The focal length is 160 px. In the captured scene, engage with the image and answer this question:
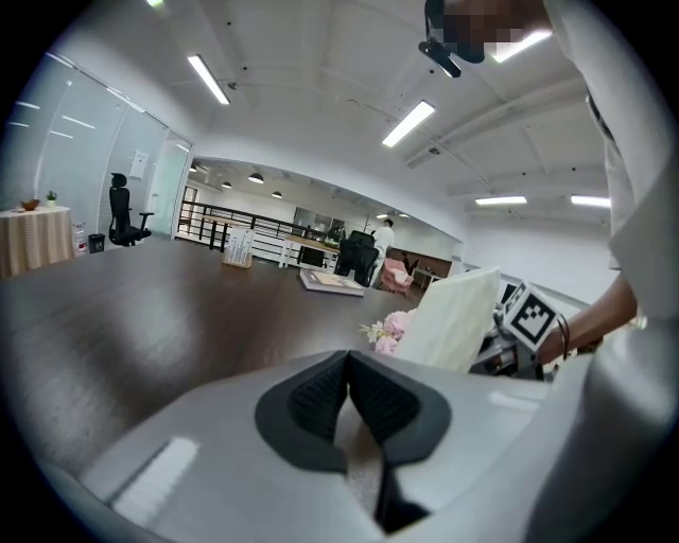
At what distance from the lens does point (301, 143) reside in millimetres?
2867

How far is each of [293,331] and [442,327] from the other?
263 mm

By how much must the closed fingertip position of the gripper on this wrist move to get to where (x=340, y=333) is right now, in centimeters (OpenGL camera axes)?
(-1.4, -8.1, -22.1)

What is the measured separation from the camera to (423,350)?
0.357 ft

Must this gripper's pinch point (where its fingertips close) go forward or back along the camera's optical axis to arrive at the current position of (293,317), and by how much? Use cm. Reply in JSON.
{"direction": "forward", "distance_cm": 22.8}

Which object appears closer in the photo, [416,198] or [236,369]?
[236,369]

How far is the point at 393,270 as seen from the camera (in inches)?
129.44

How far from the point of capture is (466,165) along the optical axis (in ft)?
6.83

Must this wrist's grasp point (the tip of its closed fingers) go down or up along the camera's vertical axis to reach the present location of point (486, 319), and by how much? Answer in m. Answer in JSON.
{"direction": "up", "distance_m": 0.019}

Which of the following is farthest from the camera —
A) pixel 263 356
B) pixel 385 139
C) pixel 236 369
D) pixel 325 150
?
pixel 325 150

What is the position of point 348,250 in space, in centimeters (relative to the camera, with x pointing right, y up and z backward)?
(7.0, 25.3, -196.0)

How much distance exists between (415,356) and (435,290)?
0.06m

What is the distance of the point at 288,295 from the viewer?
440 millimetres

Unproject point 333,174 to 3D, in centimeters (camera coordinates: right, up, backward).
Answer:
(-20.0, 210.7, -316.0)

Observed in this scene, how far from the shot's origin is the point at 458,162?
8.455ft

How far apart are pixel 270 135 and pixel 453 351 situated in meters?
4.31

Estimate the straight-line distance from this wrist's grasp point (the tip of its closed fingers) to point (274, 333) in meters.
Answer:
0.21

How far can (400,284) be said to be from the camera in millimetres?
3207

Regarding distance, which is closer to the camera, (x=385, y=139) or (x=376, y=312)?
(x=376, y=312)

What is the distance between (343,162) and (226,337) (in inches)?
151.96

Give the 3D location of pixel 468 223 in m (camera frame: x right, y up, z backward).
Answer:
(3.921, 1.503, -4.139)

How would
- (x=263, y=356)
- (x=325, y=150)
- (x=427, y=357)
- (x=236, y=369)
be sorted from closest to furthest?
(x=427, y=357), (x=236, y=369), (x=263, y=356), (x=325, y=150)

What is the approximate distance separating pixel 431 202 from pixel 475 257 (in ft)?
6.97

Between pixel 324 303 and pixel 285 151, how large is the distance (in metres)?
3.77

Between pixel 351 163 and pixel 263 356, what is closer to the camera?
pixel 263 356

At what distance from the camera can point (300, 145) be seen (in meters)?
2.87

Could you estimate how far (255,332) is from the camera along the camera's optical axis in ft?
0.82
